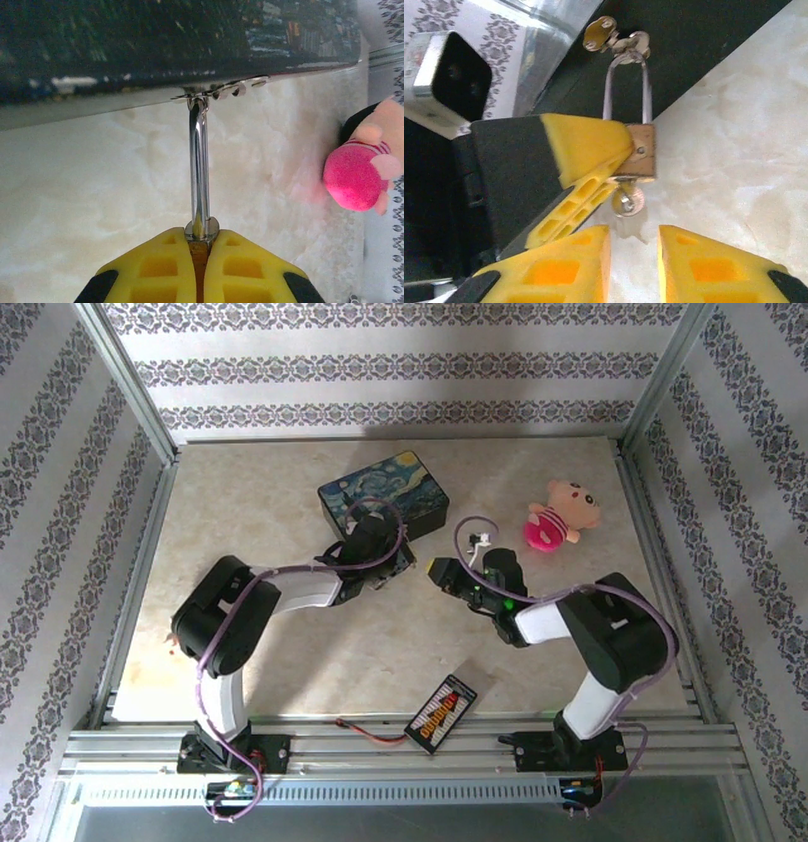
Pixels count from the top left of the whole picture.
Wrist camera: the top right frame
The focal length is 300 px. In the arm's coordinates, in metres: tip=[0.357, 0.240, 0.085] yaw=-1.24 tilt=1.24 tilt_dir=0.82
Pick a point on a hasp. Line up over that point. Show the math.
Hasp: pixel (617, 39)
Spot straight below the gripper: (768, 257)
Offset right in the image ≈ -0.016 m
Offset up in the image ≈ 0.103 m
Image right, in the arm's axes = (cos(yaw), sin(yaw)) = (cos(-1.24), sin(-1.24)) = (0.325, -0.946)
Image up, in the arm's axes = (-sin(yaw), cos(yaw)) = (0.946, 0.325)
Move = offset right × image right + offset up × image up = -0.016 × (0.325, -0.946) + 0.103 × (0.946, 0.325) = (0.092, 0.049) m
New position = tip + move = (0.357, 0.240) + (0.092, 0.049) = (0.449, 0.289) m
Length of the move = √(0.092² + 0.049²) = 0.104 m
Lined up already (within 0.02 m)? 0.104 ≥ 0.02, so no
